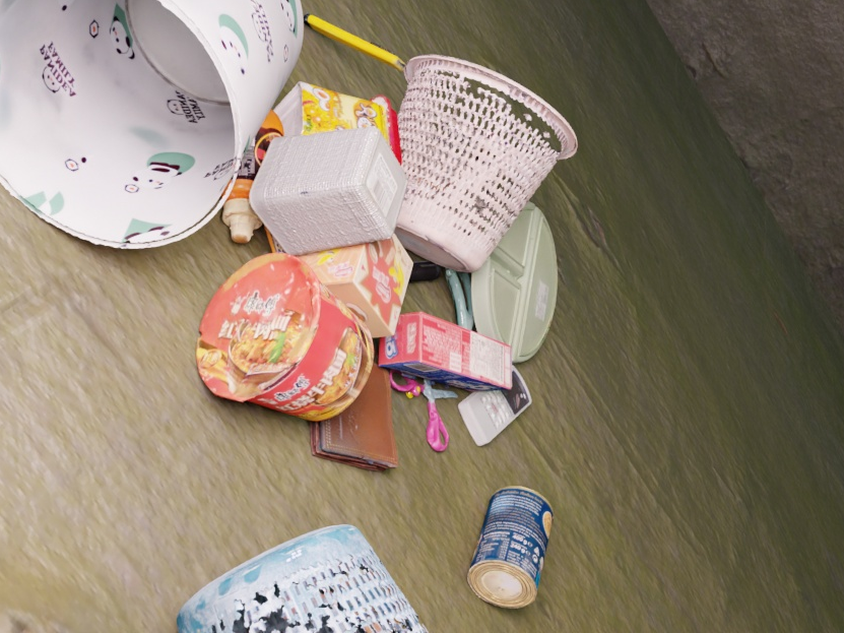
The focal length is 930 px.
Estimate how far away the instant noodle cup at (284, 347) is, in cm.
84.1
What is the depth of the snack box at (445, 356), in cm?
104.7
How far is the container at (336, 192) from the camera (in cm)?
87.1
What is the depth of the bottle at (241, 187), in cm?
94.2
